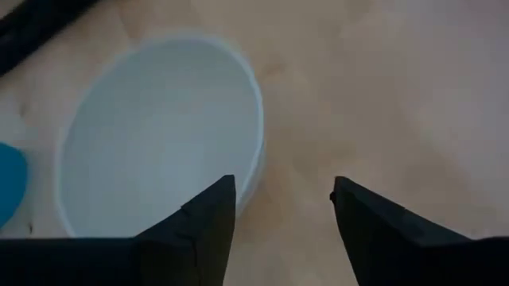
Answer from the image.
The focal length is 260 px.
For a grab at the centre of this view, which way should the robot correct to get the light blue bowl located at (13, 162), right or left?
left
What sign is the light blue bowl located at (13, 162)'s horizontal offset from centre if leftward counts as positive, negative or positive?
positive
